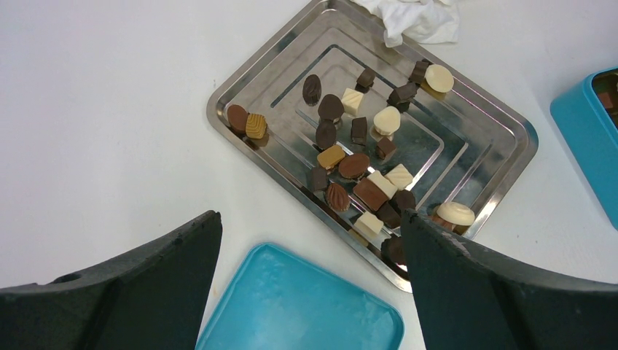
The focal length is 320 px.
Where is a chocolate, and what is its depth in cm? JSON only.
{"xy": [312, 87], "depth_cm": 39.9}
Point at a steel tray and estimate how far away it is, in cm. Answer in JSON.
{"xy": [466, 141], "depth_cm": 38.5}
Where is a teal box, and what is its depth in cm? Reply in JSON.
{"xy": [589, 130], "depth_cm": 34.8}
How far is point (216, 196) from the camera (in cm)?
37.8
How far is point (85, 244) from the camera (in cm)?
36.7
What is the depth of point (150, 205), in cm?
37.7
